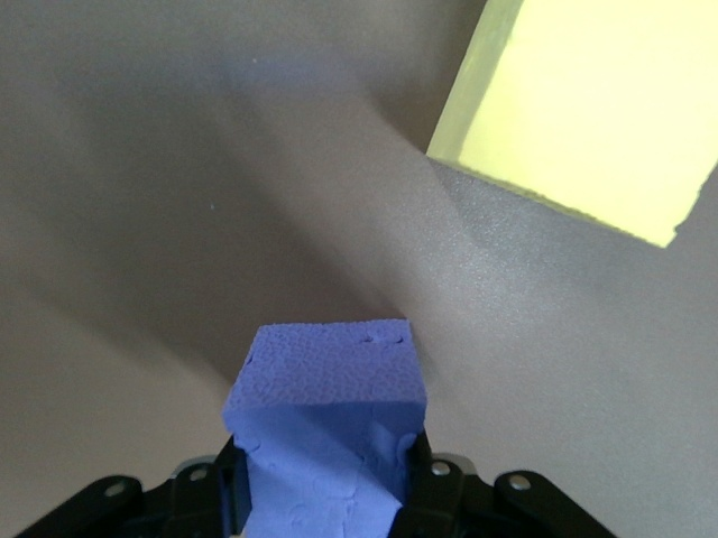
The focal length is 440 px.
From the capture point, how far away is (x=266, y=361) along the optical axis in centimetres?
14.4

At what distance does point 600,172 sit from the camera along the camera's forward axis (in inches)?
4.12

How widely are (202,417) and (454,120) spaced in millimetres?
158

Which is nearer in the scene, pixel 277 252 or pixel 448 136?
pixel 448 136

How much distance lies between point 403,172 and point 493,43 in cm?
5.8

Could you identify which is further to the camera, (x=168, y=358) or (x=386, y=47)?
(x=168, y=358)

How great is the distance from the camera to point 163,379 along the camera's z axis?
184 millimetres

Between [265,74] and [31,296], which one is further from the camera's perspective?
[31,296]

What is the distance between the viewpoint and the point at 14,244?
16.9 centimetres

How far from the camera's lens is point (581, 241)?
168 millimetres

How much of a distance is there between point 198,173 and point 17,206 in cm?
7.2

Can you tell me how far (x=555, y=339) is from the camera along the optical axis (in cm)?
17.9

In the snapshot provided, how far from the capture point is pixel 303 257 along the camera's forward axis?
17.1 centimetres

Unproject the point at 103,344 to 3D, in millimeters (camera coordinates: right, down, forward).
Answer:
(-108, 31, 180)

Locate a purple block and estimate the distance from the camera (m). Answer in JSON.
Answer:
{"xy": [329, 392], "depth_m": 0.126}

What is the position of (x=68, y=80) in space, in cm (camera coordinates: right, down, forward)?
(-10.5, -6.8, 15.4)

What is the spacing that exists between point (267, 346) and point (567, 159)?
0.361 feet

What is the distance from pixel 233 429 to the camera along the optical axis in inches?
4.88
